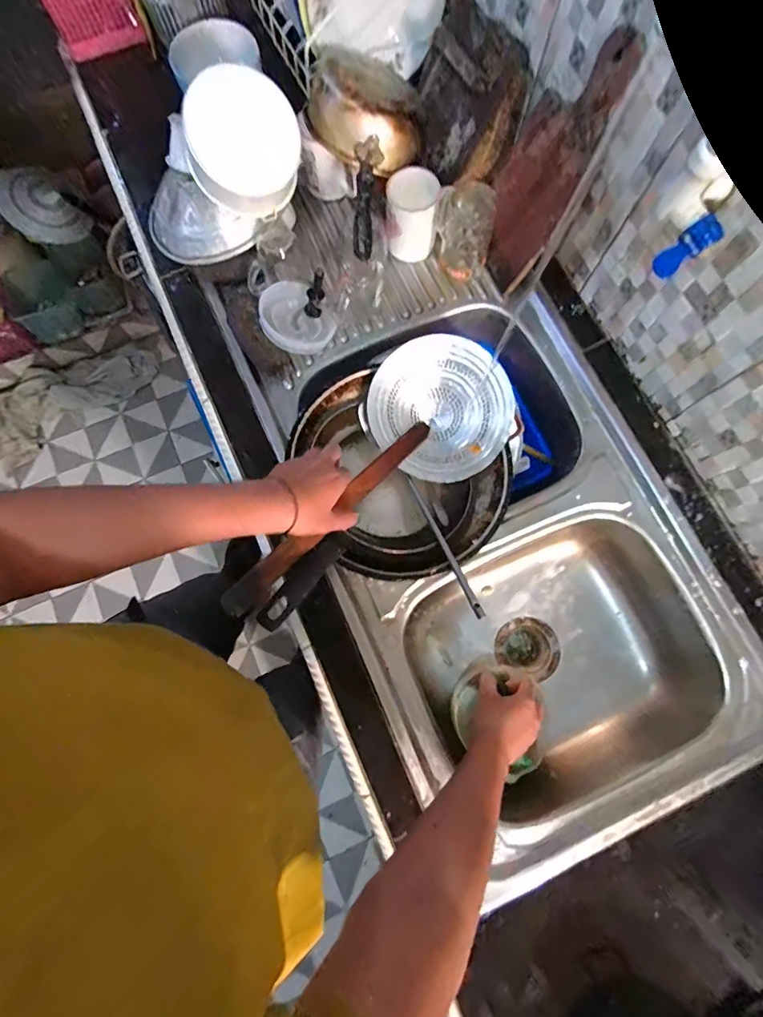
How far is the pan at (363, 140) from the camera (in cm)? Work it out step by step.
Edge pixels: (363, 53), (363, 260)
Real span ≈ 29.3 cm
Span in pixels = 260 - 53 = 207 px
Focal length ≈ 450 px
Depth = focal length * real span / span in pixels = 450 * 29.3 / 207 = 63.7 cm
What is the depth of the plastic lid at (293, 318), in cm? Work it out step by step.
Edge pixels: (266, 288), (321, 352)
Real span ≈ 13.0 cm
Span in pixels = sqrt((321 - 266)^2 + (352 - 288)^2) = 84 px
Depth = focal length * real span / span in pixels = 450 * 13.0 / 84 = 69.6 cm
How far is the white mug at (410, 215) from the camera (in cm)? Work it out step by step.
Edge pixels: (413, 165), (413, 264)
Real span ≈ 15.3 cm
Span in pixels = 264 - 165 = 99 px
Depth = focal length * real span / span in pixels = 450 * 15.3 / 99 = 69.5 cm
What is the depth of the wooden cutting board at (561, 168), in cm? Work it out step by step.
Edge pixels: (630, 25), (493, 280)
Real span ≈ 39.5 cm
Span in pixels = sqrt((630 - 493)^2 + (280 - 25)^2) = 289 px
Depth = focal length * real span / span in pixels = 450 * 39.5 / 289 = 61.5 cm
